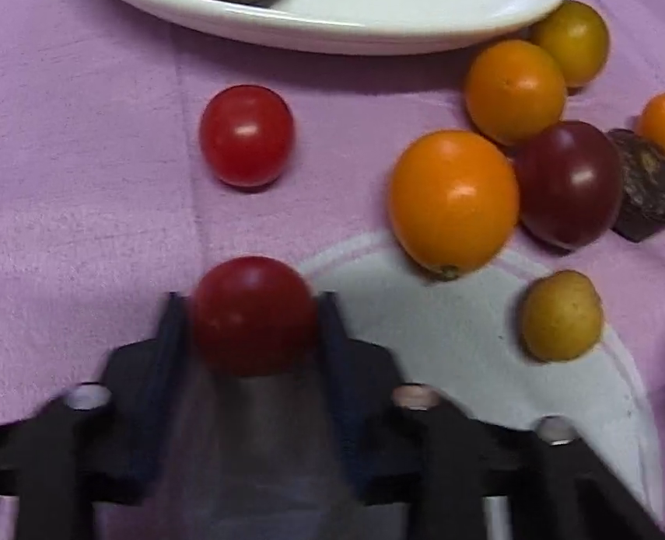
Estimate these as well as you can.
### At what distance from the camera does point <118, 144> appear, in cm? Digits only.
13.8

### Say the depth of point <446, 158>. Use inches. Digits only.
4.6

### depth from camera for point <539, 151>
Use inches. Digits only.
5.2

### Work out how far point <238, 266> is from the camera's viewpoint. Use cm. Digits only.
10.9

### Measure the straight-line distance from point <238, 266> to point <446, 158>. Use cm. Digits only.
5.9

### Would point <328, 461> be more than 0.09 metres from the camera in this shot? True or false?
true

